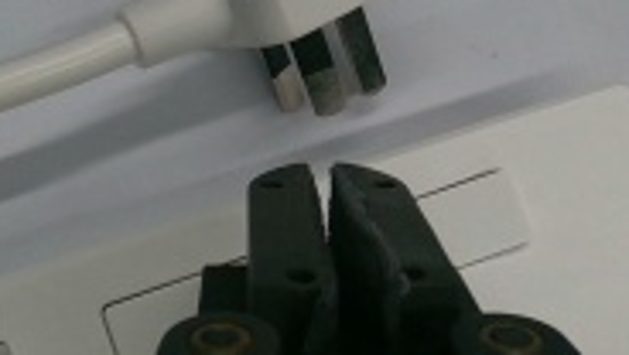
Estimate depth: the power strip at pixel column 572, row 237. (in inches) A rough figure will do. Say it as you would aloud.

Five inches

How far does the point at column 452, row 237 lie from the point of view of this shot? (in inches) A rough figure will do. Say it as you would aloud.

Five inches

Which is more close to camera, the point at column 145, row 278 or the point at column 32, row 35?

The point at column 145, row 278

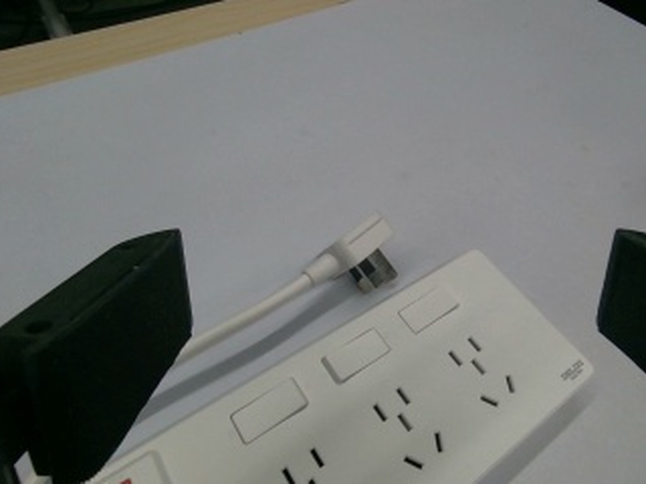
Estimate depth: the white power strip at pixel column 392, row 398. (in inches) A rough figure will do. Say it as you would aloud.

Seven inches

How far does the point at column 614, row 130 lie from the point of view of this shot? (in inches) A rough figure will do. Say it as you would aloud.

Thirteen inches

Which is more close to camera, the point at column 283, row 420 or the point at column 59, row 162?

The point at column 283, row 420

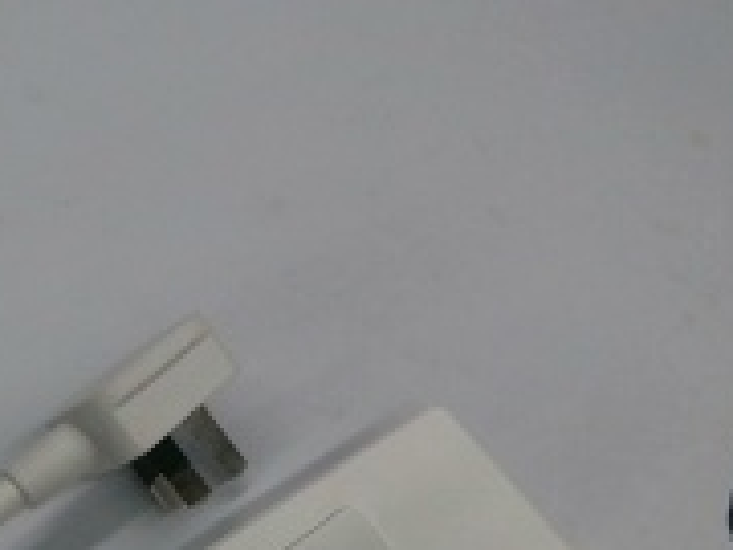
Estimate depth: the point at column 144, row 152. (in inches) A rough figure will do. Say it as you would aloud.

Ten inches

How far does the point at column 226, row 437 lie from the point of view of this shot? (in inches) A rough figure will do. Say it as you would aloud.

Eight inches

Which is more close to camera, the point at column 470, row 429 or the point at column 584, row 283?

The point at column 470, row 429

